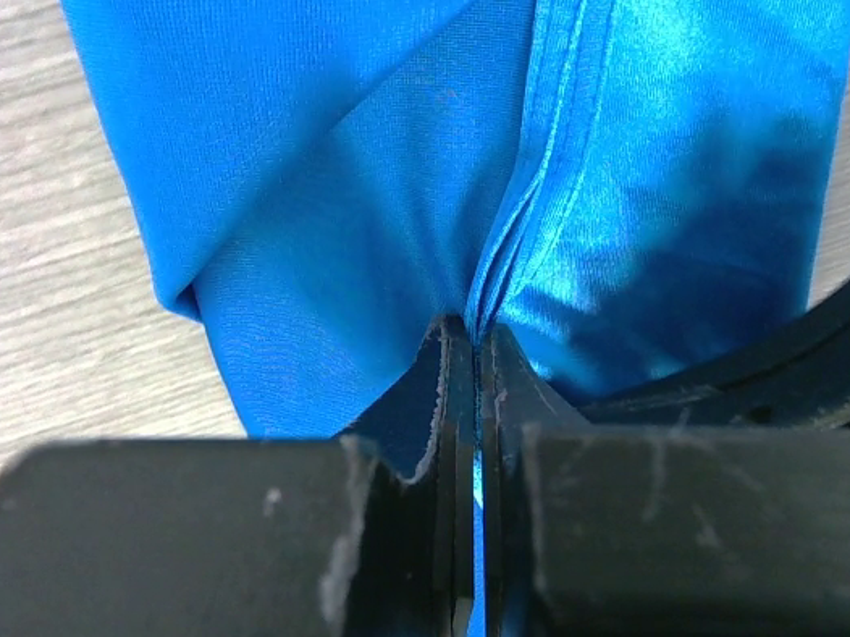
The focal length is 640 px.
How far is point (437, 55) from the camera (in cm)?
13.4
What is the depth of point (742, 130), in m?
0.15
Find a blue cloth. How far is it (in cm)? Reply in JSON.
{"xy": [530, 97], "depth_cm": 13.9}
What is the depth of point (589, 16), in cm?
13.6
